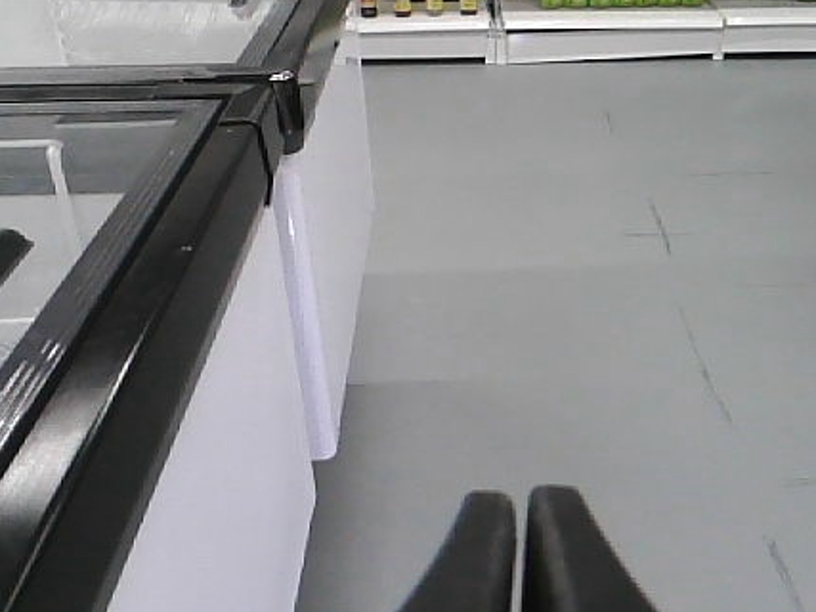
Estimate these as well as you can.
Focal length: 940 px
Operator: Need the left-right offset of the freezer seen at (125, 482) wrt the fingertips. Give it in cm. Format: JSON Positive means right.
Robot: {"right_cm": -20.1}
Operator: how far do I still have to push forward to be even with the freezer seen at (125, 482)
Give it in cm. Format: JSON
Robot: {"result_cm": 32.5}
